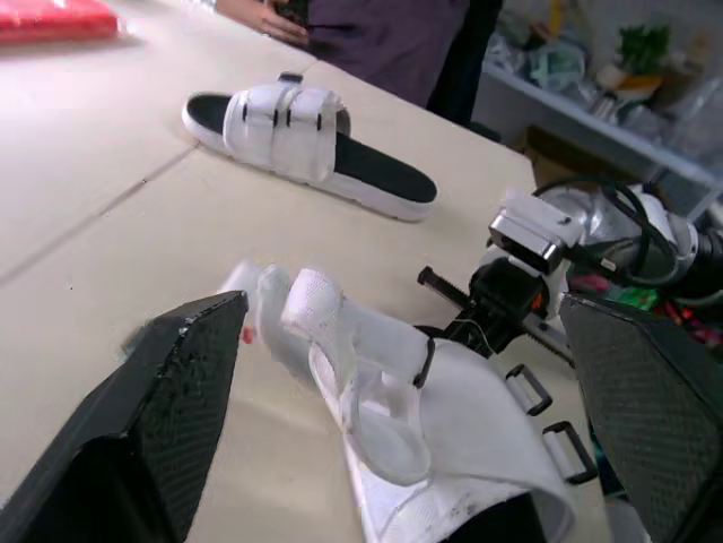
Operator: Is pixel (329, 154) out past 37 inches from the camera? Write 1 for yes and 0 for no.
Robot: 0
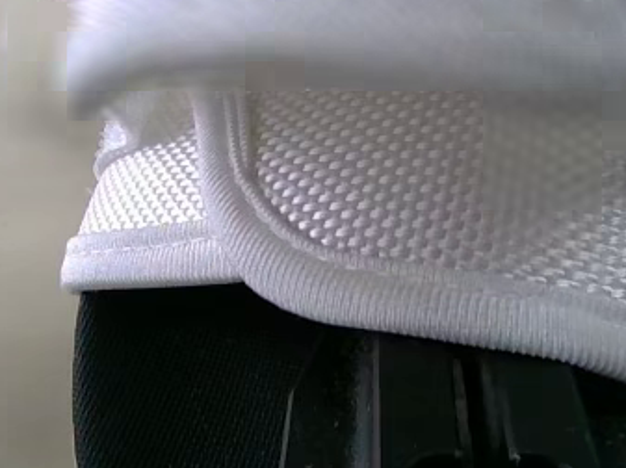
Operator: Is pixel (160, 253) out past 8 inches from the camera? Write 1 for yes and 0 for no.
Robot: 0
